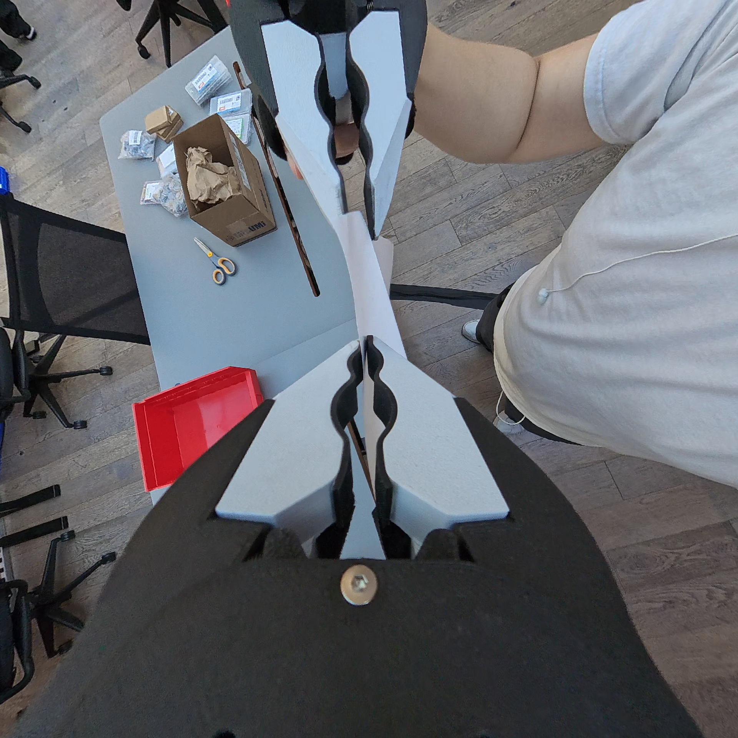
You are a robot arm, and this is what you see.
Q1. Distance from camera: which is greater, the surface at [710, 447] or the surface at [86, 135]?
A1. The surface at [86, 135].

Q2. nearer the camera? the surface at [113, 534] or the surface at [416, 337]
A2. The surface at [416, 337].

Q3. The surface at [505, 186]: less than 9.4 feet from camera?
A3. Yes.

